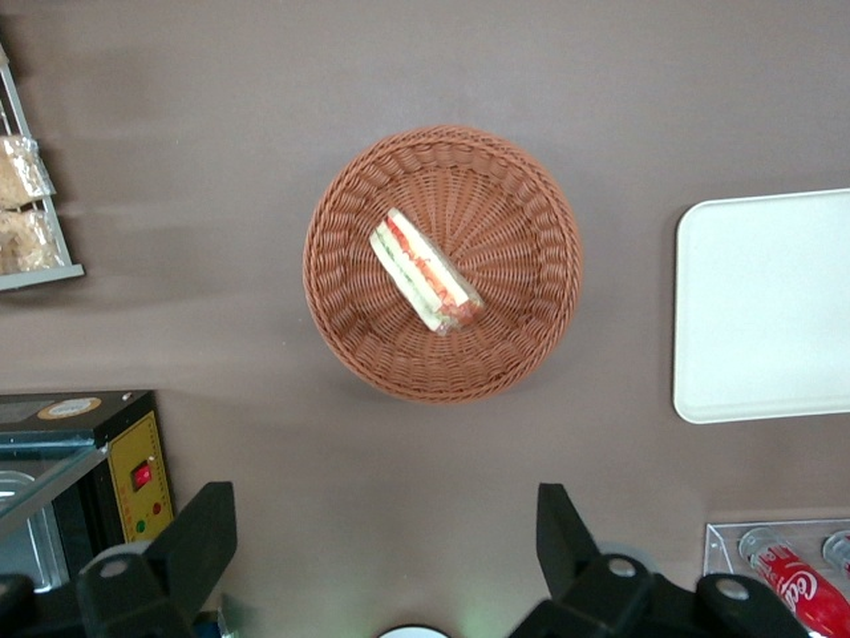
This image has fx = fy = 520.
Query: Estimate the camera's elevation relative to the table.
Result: roughly 59.4 cm
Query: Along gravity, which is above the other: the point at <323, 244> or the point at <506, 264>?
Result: the point at <323, 244>
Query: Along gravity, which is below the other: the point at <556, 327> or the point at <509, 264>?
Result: the point at <509, 264>
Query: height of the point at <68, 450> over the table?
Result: roughly 12.2 cm
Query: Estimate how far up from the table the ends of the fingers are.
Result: roughly 44.8 cm
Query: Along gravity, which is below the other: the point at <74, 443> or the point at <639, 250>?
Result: the point at <639, 250>
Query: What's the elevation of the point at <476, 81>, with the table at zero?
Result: roughly 0.0 cm
